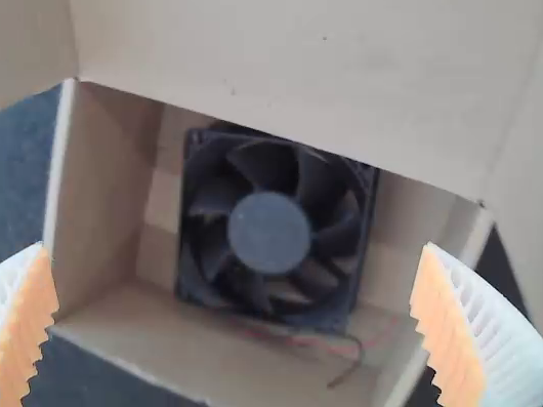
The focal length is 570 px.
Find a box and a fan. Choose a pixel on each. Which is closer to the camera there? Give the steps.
Box: pixel (376, 40), depth ≈ 15.8 cm
Fan: pixel (278, 209), depth ≈ 26.4 cm
Comparison: 15.8 < 26.4
Closer to the camera: box
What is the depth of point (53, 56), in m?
0.201
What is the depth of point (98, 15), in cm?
19.6
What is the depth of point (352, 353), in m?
0.291
